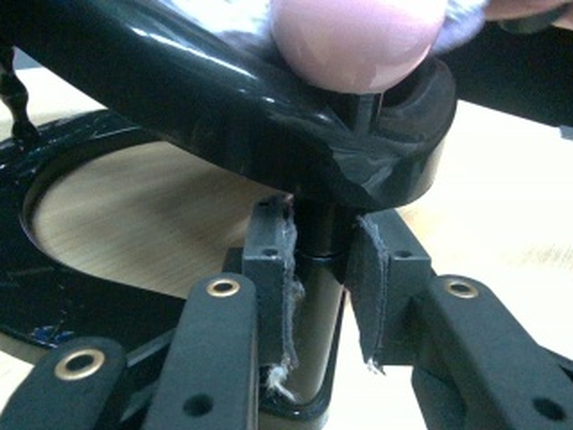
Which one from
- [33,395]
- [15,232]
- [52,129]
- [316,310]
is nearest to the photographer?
[33,395]

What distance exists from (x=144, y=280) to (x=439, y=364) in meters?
0.153

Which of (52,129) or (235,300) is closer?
(235,300)

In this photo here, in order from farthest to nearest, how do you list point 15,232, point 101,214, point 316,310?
1. point 101,214
2. point 15,232
3. point 316,310

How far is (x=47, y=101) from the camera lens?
0.372 meters

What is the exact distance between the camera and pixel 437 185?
29.6 centimetres

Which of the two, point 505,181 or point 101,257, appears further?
point 505,181

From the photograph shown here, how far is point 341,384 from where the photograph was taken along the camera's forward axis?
14.8 centimetres

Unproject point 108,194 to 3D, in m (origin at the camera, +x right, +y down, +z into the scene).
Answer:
(-0.114, -0.013, 0.245)

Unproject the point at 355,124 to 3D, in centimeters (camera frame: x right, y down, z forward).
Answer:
(1.5, -2.0, 8.7)

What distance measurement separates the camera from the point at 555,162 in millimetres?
358

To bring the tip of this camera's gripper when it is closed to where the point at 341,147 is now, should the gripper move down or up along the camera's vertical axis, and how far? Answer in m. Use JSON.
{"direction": "up", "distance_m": 0.021}

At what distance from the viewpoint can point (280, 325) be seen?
0.263ft

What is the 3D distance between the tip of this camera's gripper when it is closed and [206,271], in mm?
100

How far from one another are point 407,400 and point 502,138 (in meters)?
0.338

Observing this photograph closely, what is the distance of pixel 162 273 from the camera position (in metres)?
0.192

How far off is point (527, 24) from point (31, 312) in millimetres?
225

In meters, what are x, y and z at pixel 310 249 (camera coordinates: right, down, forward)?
(0.006, 0.009, 0.096)

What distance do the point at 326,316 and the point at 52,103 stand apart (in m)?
0.382

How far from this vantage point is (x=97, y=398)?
0.050m

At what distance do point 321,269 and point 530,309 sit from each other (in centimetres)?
15.4

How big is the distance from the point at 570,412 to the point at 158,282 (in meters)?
0.170

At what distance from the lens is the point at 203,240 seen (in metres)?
0.217

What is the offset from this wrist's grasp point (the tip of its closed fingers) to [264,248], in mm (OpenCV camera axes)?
(-14, 0, -33)

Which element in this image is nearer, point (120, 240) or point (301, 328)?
point (301, 328)

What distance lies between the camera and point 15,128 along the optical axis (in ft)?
0.868

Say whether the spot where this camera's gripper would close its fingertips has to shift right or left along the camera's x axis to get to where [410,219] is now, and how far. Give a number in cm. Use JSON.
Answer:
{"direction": "right", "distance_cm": 7.2}
